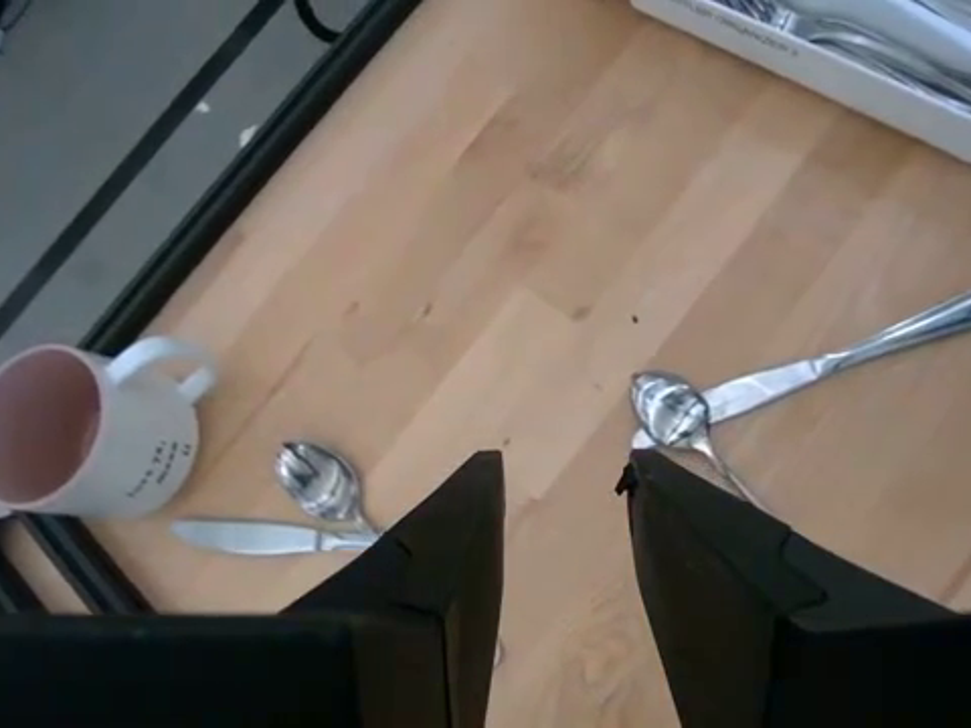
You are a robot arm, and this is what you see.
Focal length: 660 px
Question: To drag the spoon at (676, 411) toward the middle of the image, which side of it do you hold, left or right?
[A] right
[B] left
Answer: [B] left

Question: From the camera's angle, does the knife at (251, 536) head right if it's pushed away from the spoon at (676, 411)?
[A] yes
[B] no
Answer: [B] no

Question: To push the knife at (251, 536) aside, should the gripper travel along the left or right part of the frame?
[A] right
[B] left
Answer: [B] left

